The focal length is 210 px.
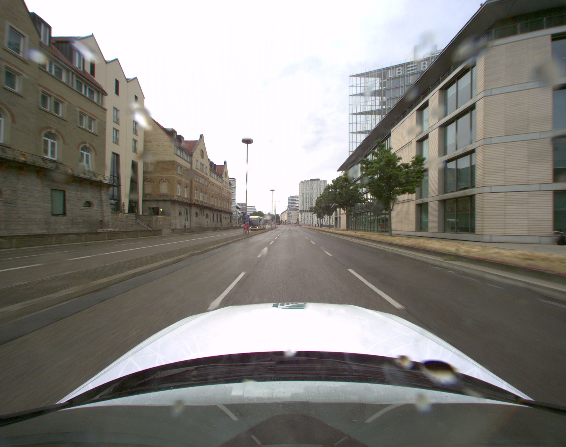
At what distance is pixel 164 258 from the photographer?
8686 millimetres

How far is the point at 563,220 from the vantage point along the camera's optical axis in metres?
15.0

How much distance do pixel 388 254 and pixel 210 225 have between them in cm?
4949

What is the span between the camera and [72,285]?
482 centimetres

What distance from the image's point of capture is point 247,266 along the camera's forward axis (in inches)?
307

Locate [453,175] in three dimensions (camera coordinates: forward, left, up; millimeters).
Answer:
(20034, -15727, 4341)

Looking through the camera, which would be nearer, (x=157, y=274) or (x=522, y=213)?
(x=157, y=274)

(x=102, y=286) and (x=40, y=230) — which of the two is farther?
(x=40, y=230)

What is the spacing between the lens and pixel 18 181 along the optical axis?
15.6 m

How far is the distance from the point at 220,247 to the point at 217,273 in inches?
308

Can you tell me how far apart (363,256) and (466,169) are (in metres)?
16.4

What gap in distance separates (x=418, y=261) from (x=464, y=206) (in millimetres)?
17643

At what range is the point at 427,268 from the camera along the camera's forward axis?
7.08 m

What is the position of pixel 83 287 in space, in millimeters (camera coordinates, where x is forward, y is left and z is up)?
(4855, 4666, -1475)

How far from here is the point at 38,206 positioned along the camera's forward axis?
16860 millimetres

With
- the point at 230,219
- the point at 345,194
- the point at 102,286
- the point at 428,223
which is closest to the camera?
the point at 102,286

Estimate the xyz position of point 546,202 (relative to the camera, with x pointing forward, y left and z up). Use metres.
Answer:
(14.86, -18.21, 1.37)

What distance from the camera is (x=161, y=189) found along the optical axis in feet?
126

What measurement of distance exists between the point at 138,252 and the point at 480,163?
2440 cm

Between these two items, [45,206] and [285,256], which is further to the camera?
[45,206]

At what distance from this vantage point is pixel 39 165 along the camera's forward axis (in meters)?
17.5

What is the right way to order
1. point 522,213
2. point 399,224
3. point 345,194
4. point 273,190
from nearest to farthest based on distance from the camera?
1. point 522,213
2. point 399,224
3. point 345,194
4. point 273,190

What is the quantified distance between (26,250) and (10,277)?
1066 centimetres
